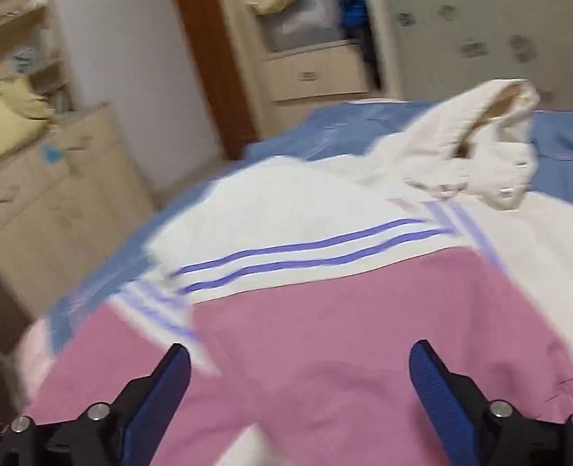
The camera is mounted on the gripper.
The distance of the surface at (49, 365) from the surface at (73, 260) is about 113.4 cm.
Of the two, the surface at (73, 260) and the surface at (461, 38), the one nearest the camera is the surface at (461, 38).
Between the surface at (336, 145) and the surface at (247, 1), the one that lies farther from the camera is the surface at (247, 1).
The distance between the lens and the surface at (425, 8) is 73.9 cm.
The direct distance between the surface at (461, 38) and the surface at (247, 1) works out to 86.4 cm.
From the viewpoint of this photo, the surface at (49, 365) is 29.1 cm away.
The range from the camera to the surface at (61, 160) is 108.5 cm.
